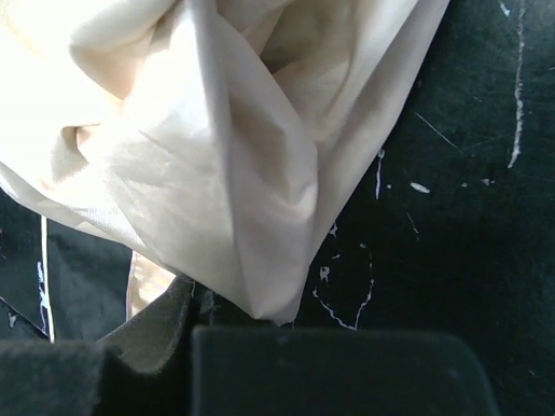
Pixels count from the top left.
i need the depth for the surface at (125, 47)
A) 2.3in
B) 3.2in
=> B)
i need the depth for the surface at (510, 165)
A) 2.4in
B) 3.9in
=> B)
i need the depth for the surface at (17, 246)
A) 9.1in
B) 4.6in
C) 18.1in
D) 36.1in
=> A)
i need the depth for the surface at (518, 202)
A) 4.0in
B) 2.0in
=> A)
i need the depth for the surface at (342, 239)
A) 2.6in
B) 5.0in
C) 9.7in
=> B)
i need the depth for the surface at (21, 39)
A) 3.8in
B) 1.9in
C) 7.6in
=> A)
